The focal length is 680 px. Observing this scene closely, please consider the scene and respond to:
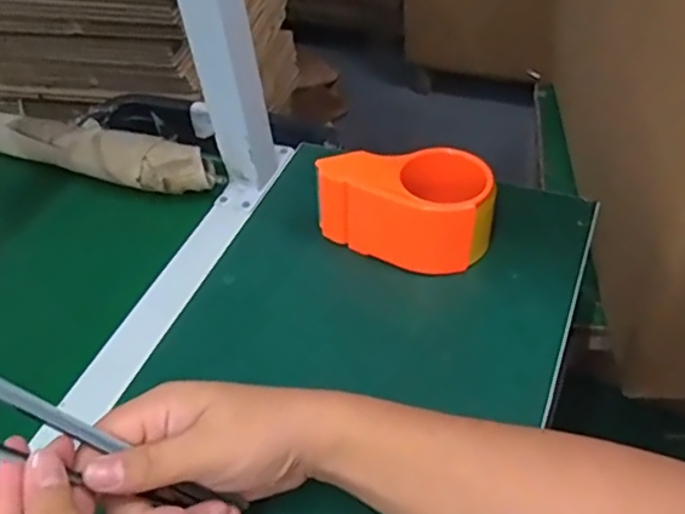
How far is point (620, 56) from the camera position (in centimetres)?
70.7

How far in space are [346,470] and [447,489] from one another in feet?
0.187

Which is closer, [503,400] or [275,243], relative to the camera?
[503,400]

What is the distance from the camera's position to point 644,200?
0.649m

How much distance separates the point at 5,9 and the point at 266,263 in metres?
0.942

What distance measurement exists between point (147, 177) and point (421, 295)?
28.8cm

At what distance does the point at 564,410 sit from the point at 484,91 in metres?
1.124

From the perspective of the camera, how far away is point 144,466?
13.68 inches

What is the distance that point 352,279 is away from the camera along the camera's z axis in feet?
1.919

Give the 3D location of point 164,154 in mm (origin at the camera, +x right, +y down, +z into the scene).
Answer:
(-171, -98, 643)

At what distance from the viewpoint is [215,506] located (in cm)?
37.2

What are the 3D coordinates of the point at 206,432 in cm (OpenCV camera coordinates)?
(-7.3, 9.5, 36.4)

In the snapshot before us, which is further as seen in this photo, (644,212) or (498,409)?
(644,212)

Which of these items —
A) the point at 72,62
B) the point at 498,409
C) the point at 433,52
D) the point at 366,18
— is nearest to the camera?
the point at 498,409

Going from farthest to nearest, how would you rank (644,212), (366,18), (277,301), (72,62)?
(366,18), (72,62), (644,212), (277,301)

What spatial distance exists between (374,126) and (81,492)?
212.9 centimetres

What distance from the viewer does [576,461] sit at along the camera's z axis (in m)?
0.380

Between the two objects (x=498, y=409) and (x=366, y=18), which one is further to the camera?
(x=366, y=18)

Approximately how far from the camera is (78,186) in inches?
26.88

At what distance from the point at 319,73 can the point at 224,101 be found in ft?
4.919

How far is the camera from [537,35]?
69.90 inches

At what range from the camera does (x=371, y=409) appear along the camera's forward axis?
1.306 feet

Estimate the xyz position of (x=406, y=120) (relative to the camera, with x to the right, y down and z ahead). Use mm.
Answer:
(217, -461, 2287)
